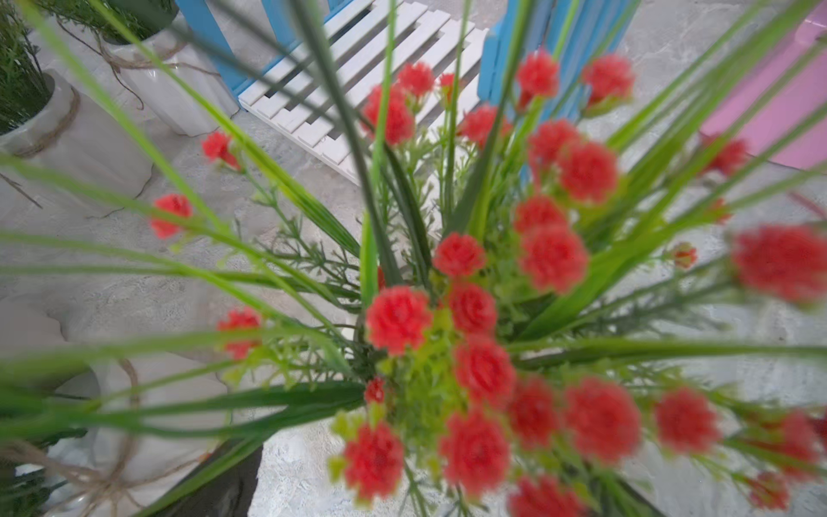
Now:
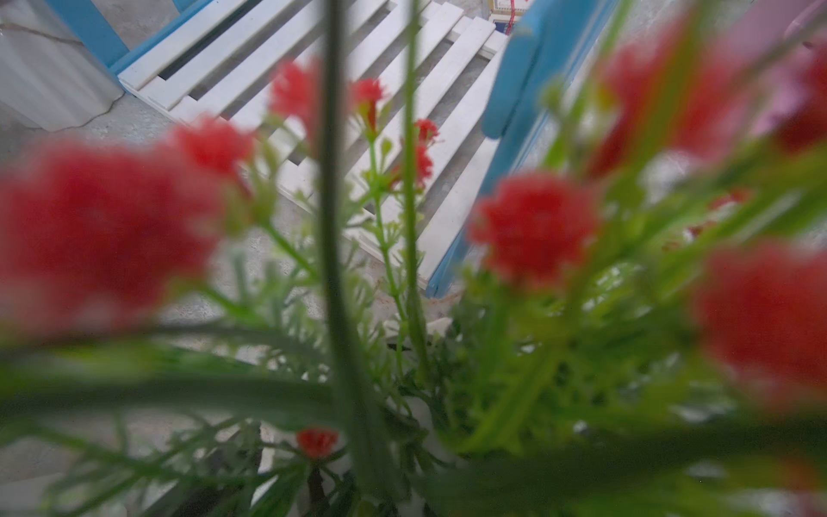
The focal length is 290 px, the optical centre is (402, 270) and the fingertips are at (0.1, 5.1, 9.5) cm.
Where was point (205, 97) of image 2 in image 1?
[295, 108]
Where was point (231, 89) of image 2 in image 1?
[314, 102]
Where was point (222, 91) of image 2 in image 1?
[308, 104]
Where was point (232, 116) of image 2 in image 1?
[313, 122]
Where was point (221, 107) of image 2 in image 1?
[306, 115]
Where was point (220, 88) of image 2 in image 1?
[306, 102]
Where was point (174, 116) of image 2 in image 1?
[274, 122]
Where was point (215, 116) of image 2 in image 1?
[302, 121]
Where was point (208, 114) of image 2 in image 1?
[297, 120]
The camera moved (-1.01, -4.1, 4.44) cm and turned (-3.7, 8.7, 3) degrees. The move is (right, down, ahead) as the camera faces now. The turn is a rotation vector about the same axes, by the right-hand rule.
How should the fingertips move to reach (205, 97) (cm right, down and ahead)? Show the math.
Match in image 1: (295, 108)
Lens distortion: small
Without the rotation = (295, 108) rotated by (3.7, -8.7, -3) degrees = (226, 77)
Shift in x = 226 − 205 = 21 px
Pixels from centre = 226 − 402 = -176 px
Depth = (focal length × move right − pixels from centre × move ahead) / shift = (290 × (-1.01) − (-176) × 4.44) / 21 = (-292.9 − (-781.44)) / 21 = 488.54 / 21 = 23.3 cm
Right of the camera ≈ -15.9 cm
Down from the camera ≈ -13.1 cm
Offset = (right, down, depth) − fingertips = (-15.9, -13.1, 23.3) − (0.1, 5.1, 9.5) = (-16.0, -18.2, 13.8) cm
Between the fingers? no
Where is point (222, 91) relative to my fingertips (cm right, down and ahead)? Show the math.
Match in image 1: (308, 104)
Lens distortion: small, but non-square pixels can throw off triangulation
Estimated depth ≈ 22.3 cm
Right of the camera ≈ -13.9 cm
Down from the camera ≈ -12.9 cm
Offset = (right, down, depth) − fingertips = (-13.9, -12.9, 22.3) − (0.1, 5.1, 9.5) = (-14.0, -18.0, 12.8) cm
Between the fingers? no
